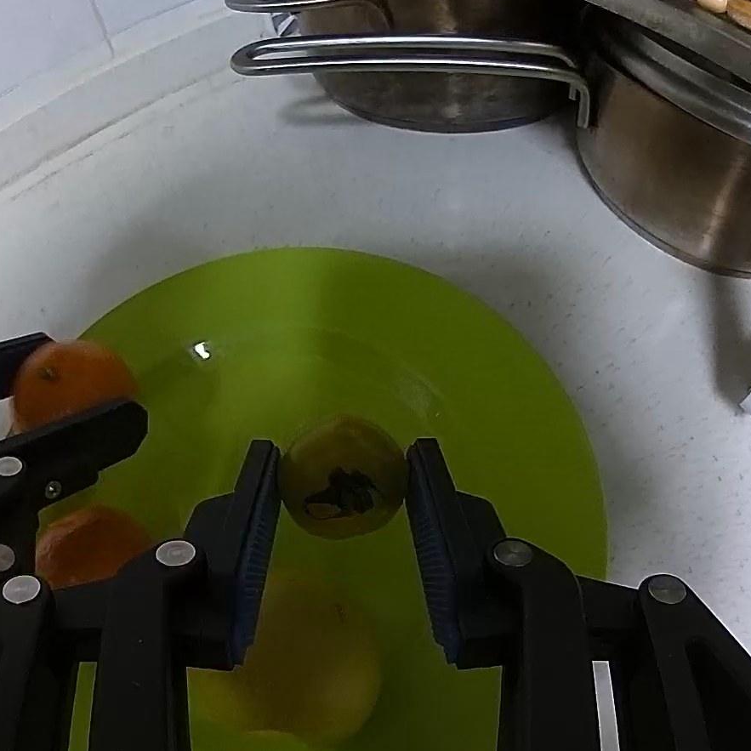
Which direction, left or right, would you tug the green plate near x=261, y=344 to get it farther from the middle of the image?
left
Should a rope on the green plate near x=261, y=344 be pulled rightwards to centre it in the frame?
yes
